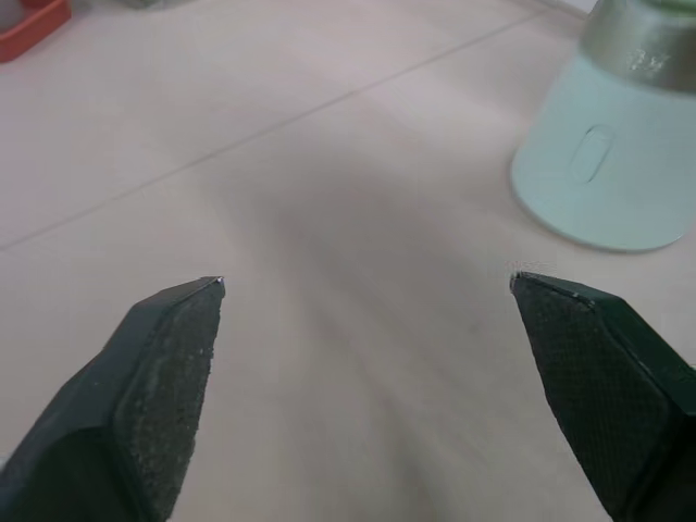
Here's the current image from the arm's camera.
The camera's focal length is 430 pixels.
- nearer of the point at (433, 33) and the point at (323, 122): the point at (323, 122)
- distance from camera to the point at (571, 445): 8 centimeters
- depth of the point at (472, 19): 36 centimeters
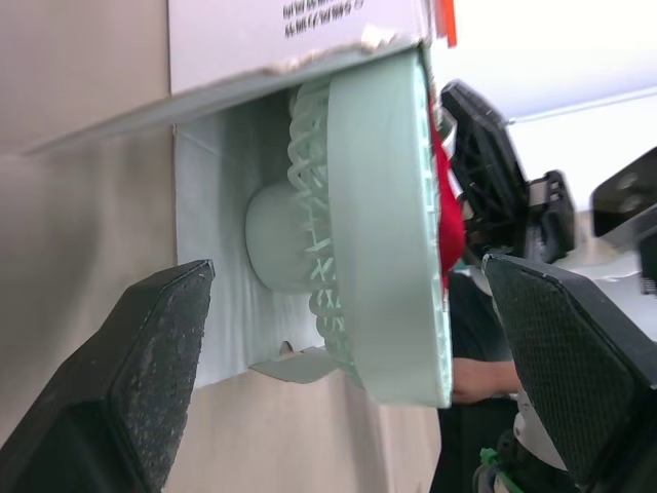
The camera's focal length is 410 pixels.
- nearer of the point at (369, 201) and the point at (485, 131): the point at (369, 201)
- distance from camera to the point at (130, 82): 11 centimeters
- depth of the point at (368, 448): 29 centimeters
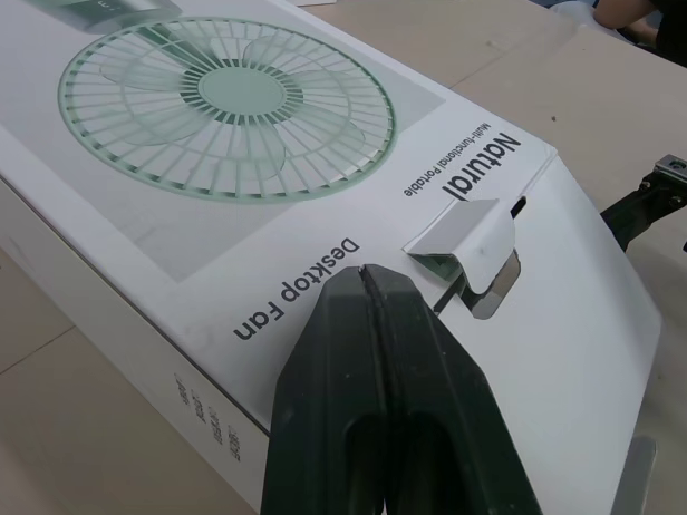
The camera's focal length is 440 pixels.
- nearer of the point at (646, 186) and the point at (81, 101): the point at (81, 101)
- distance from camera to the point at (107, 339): 14 centimeters
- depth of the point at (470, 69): 41 centimeters
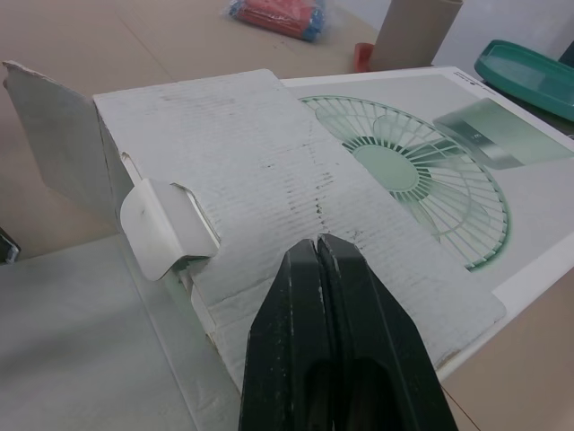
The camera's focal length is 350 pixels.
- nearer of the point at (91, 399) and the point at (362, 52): the point at (91, 399)
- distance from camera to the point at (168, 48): 35 centimeters
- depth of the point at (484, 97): 23 centimeters
